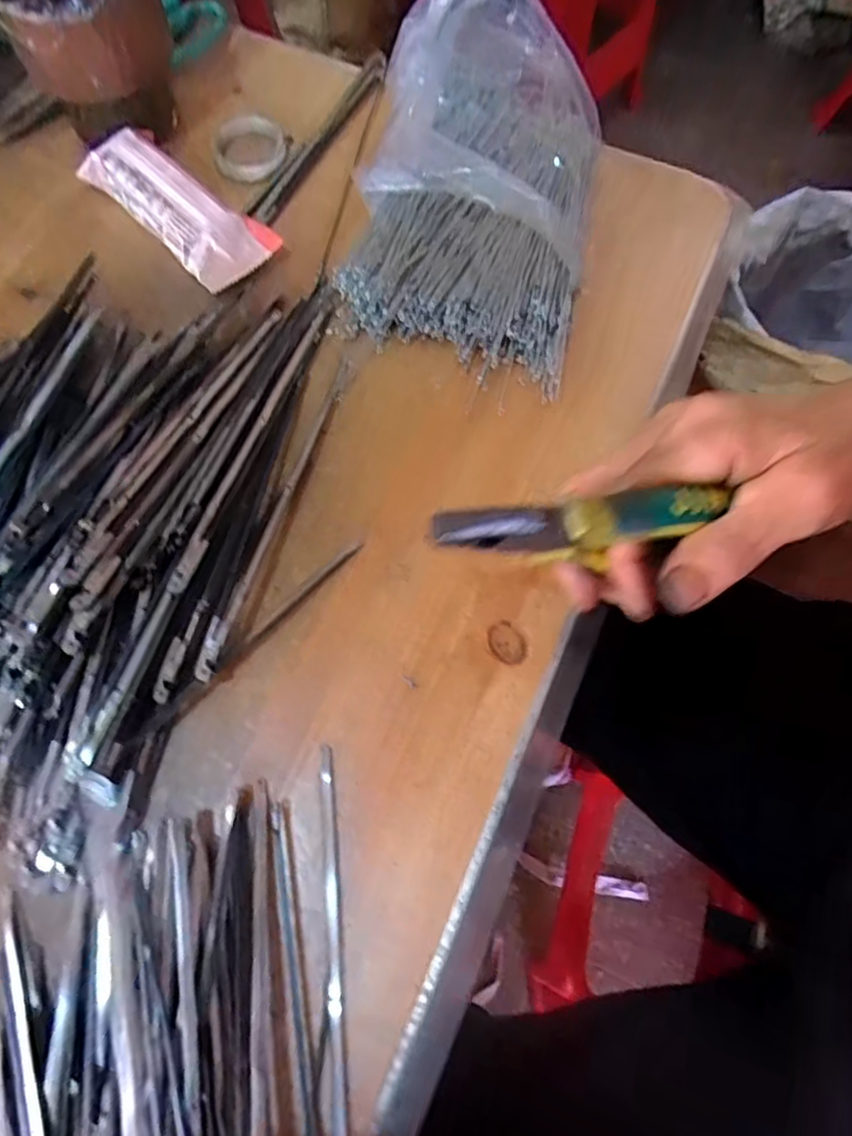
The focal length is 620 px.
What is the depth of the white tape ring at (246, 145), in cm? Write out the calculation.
Edge pixels: (213, 148), (288, 148)
Actual span ≈ 4.8 cm
Span in the image = 288 - 213 = 75 px
Depth = focal length · actual span / span in the image = 620 · 4.8 / 75 = 39.7 cm
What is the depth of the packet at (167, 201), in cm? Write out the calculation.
Edge pixels: (104, 142), (253, 273)
Actual span ≈ 11.6 cm
Span in the image = √((253 - 104)² + (273 - 142)²) = 198 px
Depth = focal length · actual span / span in the image = 620 · 11.6 / 198 = 36.3 cm
